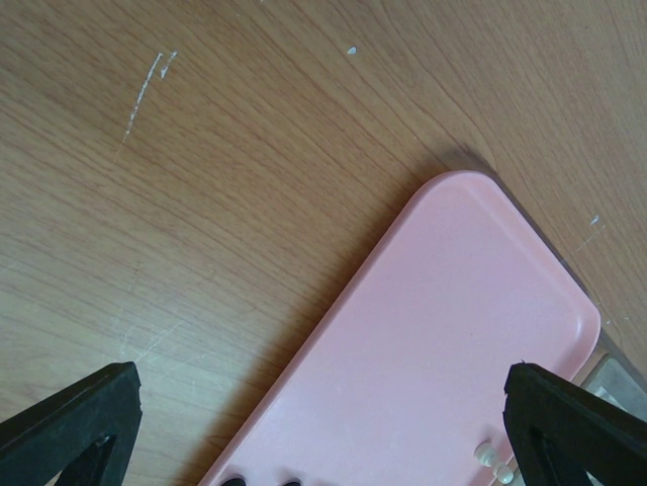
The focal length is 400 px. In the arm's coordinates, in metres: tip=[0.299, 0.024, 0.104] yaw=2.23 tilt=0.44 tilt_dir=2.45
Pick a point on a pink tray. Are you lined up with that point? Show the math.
Pink tray: at (389, 397)
Spot straight below the gripper: (236, 259)
Offset right in the image: about 0.086 m
Offset up in the image: about -0.103 m
Image right, in the arm's axes = (cos(yaw), sin(yaw)) = (cos(2.23), sin(2.23)) = (-0.612, 0.790)
Image up, in the arm's axes = (-sin(yaw), cos(yaw)) = (-0.790, -0.612)
Move = offset right * image right + offset up * image up = 0.086 * (-0.612, 0.790) + (-0.103) * (-0.790, -0.612) = (0.029, 0.131) m
New position = tip + move = (0.299, 0.024) + (0.029, 0.131) = (0.328, 0.155) m
Distance to move = sqrt(0.029^2 + 0.131^2) = 0.134 m
Lined up (within 0.02 m)? 0.134 >= 0.02, so no
